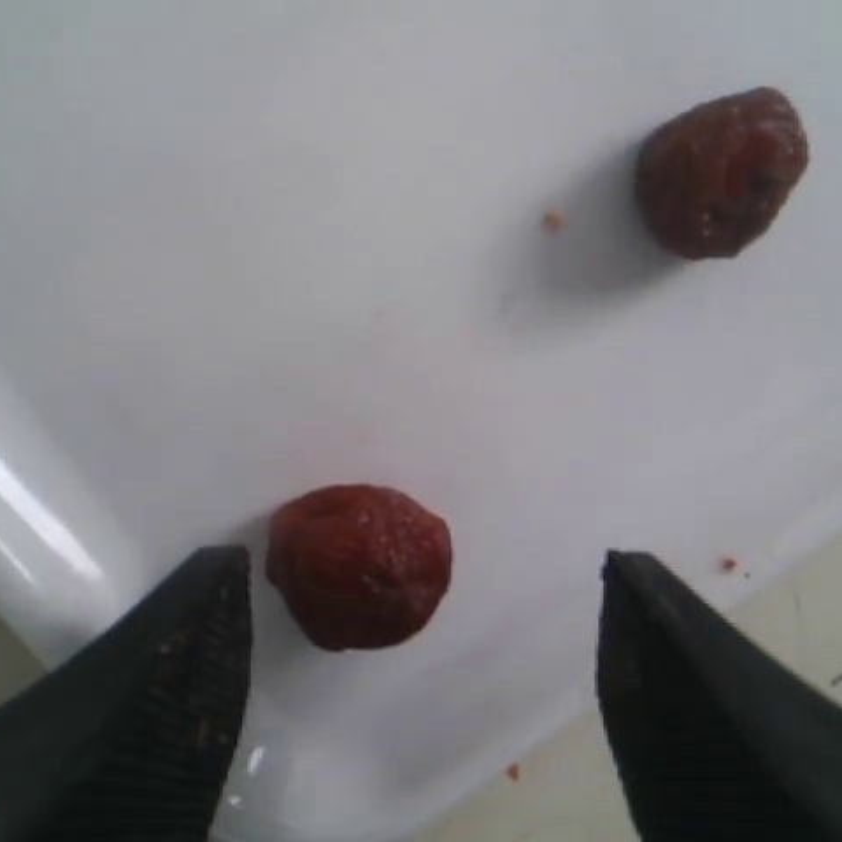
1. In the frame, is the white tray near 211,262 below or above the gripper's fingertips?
above
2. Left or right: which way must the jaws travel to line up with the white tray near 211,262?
left
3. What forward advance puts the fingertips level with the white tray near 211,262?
about 3.1 cm
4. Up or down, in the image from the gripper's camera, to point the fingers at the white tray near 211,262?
up
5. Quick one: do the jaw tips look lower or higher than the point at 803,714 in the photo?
higher
